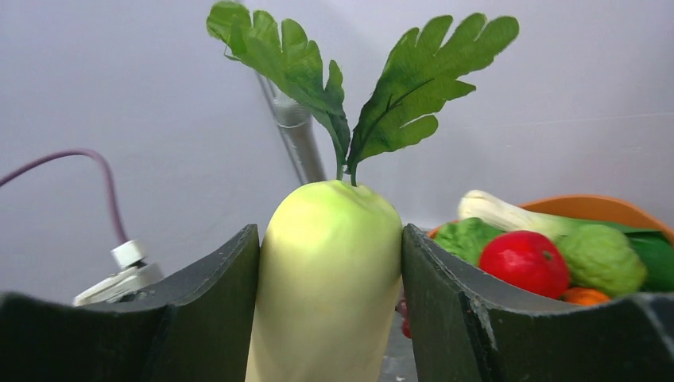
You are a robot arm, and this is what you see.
what depth is the spot at pixel (384, 77) at
A) 9 cm
B) 6 cm
C) 14 cm
D) 22 cm
C
Estimate how far from the lens the spot at pixel (188, 343) is.
A) 2 cm
B) 4 cm
C) 7 cm
C
For this photo, is the spot at pixel (245, 176) or the spot at pixel (637, 268) closer to the camera?
A) the spot at pixel (637, 268)
B) the spot at pixel (245, 176)
A
I'm wondering how far the spot at pixel (607, 114) is from the spot at pixel (384, 77).
A) 27 cm
B) 52 cm
B
How far from the camera would you say the spot at pixel (342, 231) is?
A) 13 cm
B) 6 cm
C) 9 cm
D) 18 cm
A
Estimate the camera's range to the spot at pixel (607, 114).
A) 24 cm
B) 50 cm
B
In this photo, does the spot at pixel (589, 253) lie less than 10 cm from the point the shot was taken from?
A) Yes
B) No
B
Compute the norm of the vector from the spot at pixel (637, 268) to the spot at pixel (342, 231).
A) 9 cm
B) 35 cm
C) 18 cm
B
